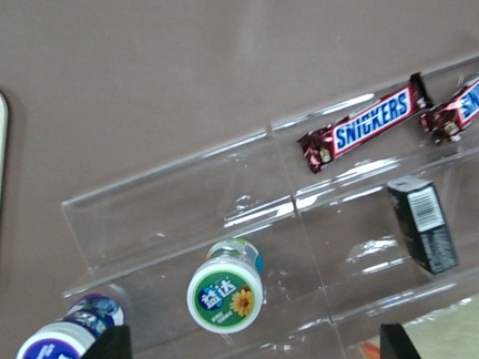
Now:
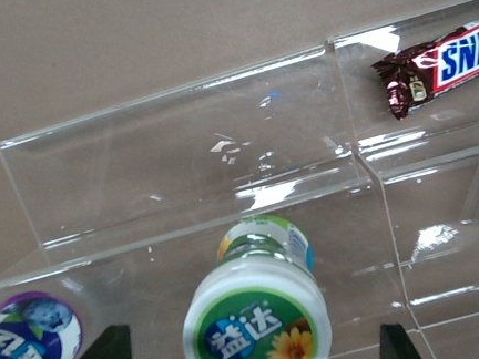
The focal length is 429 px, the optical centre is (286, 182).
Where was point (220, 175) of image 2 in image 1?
[206, 216]
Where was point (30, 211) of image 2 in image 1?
[79, 247]
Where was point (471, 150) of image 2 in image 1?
[371, 188]
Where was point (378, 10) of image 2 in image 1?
[303, 103]
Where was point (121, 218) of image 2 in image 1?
[141, 249]
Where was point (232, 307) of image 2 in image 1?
[211, 280]
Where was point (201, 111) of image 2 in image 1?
[192, 174]
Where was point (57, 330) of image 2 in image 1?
[111, 314]
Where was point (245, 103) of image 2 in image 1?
[219, 169]
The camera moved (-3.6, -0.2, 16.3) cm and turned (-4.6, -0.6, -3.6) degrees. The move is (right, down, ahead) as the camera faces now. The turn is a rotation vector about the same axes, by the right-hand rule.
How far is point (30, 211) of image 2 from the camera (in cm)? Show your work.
In image 1: (79, 247)
Lens distortion: small
Corrected for the turn = (79, 247) rotated by (4.6, 0.6, 3.6) degrees = (84, 199)
Shift in x = 84 − 30 = 54 px
Pixels from centre = 84 − 286 = -202 px
Depth = (focal length × move right − pixels from centre × move ahead) / shift = (429 × (-3.6) − (-202) × 16.3) / 54 = (-1544.4 − (-3292.6)) / 54 = 1748.2 / 54 = 32.4 cm
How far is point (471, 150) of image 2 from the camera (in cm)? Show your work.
In image 1: (371, 188)
Lens distortion: small
Corrected for the turn = (371, 188) rotated by (4.6, 0.6, 3.6) degrees = (376, 159)
Shift in x = 376 − 471 = -95 px
Pixels from centre = 376 − 286 = 90 px
Depth = (focal length × move right − pixels from centre × move ahead) / shift = (429 × (-3.6) − 90 × 16.3) / (-95) = (-1544.4 − 1467) / (-95) = -3011.4 / (-95) = 31.7 cm
